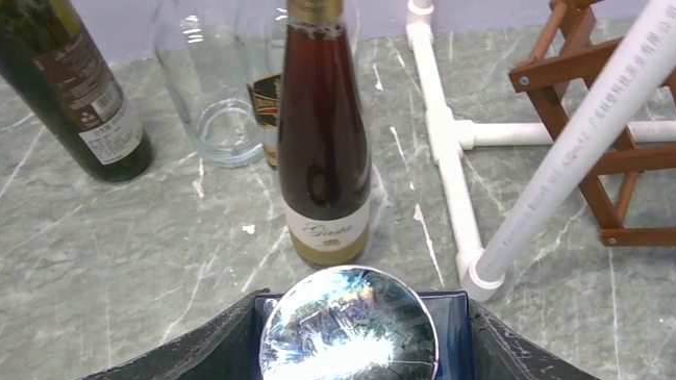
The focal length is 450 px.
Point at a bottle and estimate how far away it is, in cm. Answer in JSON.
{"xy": [28, 33], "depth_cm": 32.4}
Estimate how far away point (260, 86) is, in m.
0.352
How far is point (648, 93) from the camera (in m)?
0.205
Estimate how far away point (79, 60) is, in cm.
35.8
